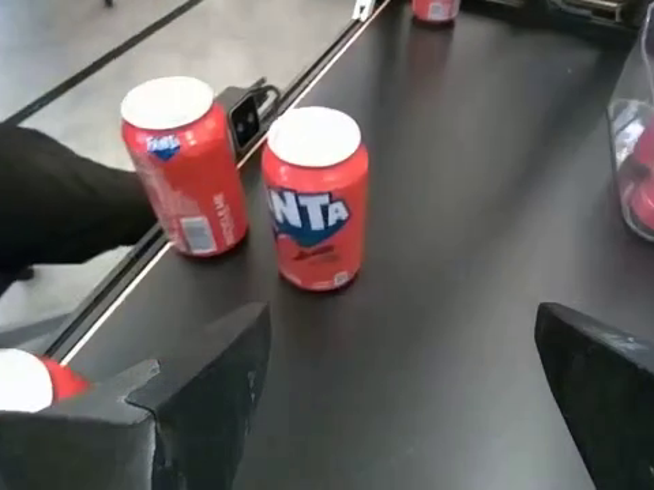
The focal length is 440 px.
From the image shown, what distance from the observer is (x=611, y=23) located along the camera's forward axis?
59.1 cm

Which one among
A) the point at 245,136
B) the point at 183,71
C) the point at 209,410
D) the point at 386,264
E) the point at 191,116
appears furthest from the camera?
the point at 183,71

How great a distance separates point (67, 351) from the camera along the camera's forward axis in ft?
1.003

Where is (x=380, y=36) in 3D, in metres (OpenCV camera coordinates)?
(0.074, -0.284, 0.594)

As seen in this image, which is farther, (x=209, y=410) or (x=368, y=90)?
(x=368, y=90)

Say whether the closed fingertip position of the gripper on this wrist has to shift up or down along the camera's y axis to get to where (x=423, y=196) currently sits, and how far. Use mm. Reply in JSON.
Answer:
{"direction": "up", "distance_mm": 63}

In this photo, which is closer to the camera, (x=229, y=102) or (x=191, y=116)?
(x=191, y=116)

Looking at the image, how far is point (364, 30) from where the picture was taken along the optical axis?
60.5cm

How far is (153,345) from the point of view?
30.8cm

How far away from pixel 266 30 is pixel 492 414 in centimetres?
251.5

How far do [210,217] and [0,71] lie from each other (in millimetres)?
2369

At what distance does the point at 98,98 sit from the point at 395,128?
191.9cm

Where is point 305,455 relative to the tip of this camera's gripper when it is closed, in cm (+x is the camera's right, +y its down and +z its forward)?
(-3.1, 10.6, 15.3)

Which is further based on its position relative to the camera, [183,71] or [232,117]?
[183,71]

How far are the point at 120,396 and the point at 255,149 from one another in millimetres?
399

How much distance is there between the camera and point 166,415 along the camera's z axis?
0.061m

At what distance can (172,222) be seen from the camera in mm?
322

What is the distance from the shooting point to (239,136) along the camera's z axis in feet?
1.355

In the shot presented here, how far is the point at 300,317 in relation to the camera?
1.054 ft

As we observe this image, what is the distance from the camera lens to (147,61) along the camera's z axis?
85.70 inches

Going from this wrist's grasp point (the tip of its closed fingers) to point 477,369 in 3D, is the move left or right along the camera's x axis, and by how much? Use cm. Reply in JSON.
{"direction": "right", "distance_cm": 8.4}

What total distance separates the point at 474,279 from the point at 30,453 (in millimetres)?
334

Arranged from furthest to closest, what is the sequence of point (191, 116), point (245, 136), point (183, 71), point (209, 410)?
1. point (183, 71)
2. point (245, 136)
3. point (191, 116)
4. point (209, 410)

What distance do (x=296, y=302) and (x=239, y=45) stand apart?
89.75 inches

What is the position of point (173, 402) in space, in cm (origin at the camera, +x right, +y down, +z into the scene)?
(-2.1, 2.2, 6.2)

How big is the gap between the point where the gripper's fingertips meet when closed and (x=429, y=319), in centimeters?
22.1

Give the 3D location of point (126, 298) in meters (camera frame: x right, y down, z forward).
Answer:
(-0.146, 0.039, 0.333)
